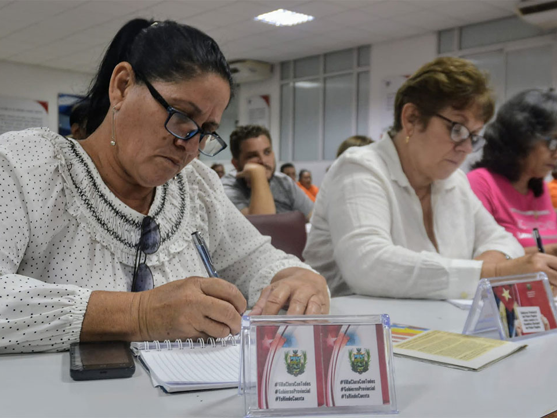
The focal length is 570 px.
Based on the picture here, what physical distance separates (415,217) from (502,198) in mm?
914

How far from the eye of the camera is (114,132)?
3.93ft

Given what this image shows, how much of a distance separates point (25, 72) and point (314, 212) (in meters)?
9.61

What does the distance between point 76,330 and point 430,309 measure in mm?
844

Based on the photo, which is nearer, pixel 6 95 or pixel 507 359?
pixel 507 359

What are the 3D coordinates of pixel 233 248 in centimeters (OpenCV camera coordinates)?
(-12, 10, 149)

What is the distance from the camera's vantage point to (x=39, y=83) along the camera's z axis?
403 inches

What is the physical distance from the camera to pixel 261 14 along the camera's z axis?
7116mm

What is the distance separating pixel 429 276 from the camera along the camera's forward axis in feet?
4.93

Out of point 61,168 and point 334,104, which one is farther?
point 334,104

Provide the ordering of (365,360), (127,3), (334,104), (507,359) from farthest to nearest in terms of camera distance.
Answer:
(334,104), (127,3), (507,359), (365,360)

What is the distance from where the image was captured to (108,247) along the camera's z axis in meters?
1.16

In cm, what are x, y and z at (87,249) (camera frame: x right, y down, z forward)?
(-38, 8, 114)

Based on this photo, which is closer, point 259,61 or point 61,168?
point 61,168

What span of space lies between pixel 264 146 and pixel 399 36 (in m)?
5.20

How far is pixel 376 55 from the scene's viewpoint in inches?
339

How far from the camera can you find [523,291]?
3.86 feet

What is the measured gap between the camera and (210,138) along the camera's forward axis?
49.7 inches

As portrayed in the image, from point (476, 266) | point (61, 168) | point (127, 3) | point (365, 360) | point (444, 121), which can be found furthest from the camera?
point (127, 3)

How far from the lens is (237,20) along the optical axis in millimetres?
7269

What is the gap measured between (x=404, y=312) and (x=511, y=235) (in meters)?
0.87

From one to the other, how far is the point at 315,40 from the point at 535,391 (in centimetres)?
824

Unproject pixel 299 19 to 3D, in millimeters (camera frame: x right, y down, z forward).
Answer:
(273, -2445, 7393)
